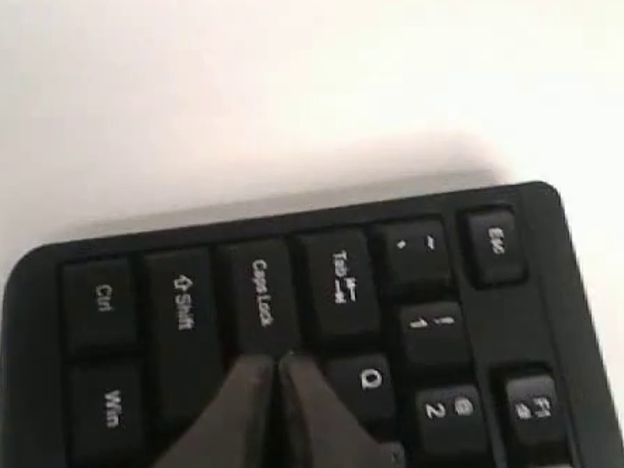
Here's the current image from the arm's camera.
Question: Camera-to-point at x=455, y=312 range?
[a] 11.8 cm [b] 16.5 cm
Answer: [b]

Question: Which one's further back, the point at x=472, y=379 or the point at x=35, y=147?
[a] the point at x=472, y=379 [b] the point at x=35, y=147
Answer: [b]

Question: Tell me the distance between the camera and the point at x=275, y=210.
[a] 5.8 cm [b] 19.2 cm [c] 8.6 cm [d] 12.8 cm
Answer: [b]

